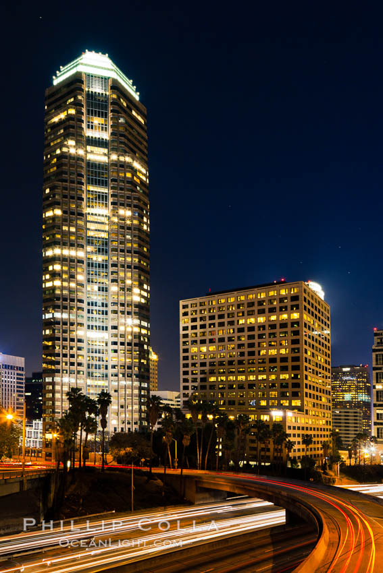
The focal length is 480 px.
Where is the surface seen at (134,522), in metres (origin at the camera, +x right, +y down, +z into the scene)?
(-8.53, 35.07, 71.12)

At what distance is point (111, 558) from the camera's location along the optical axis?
169 ft

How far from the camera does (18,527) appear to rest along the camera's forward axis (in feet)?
250

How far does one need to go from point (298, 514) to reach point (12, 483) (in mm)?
40336

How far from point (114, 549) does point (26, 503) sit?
29.9 m

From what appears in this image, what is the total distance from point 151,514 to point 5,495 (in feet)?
76.2

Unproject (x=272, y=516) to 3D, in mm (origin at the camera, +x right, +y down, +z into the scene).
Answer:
(13352, 37996, 78875)

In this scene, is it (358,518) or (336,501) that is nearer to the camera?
(358,518)

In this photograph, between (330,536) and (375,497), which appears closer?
(330,536)

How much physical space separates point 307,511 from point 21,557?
34747mm

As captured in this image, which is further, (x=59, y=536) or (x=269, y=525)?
(x=269, y=525)

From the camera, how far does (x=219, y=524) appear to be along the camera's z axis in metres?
71.0

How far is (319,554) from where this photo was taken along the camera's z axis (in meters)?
39.2

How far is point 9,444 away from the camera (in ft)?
243

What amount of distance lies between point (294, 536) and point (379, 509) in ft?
37.2

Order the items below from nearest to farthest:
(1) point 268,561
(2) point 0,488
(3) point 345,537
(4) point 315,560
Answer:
(4) point 315,560 < (3) point 345,537 < (1) point 268,561 < (2) point 0,488

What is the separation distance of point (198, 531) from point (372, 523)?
2504 cm

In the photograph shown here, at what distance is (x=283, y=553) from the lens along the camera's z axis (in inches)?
2188

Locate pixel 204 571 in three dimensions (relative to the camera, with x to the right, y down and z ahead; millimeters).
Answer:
(1348, 30038, 50281)

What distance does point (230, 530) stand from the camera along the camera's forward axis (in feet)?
220

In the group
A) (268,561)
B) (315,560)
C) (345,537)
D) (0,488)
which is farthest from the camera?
(0,488)

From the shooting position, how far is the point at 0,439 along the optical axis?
72438 millimetres

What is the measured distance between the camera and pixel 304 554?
2105 inches
